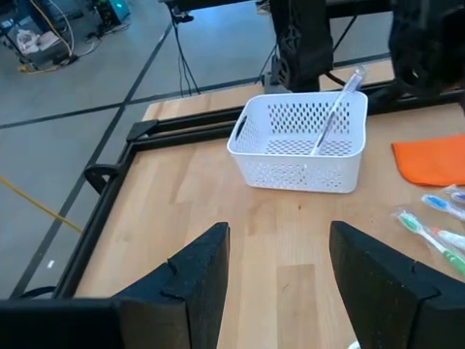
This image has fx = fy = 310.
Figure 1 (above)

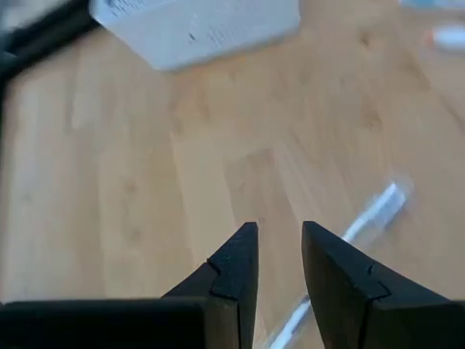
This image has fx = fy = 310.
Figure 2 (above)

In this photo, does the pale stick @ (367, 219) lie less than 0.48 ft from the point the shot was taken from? no
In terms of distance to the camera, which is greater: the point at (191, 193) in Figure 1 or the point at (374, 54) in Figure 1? the point at (374, 54) in Figure 1
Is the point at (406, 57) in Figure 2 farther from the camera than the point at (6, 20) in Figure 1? no
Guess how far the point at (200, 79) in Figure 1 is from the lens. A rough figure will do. 9 ft
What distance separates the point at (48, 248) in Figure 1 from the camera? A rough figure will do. 6 ft
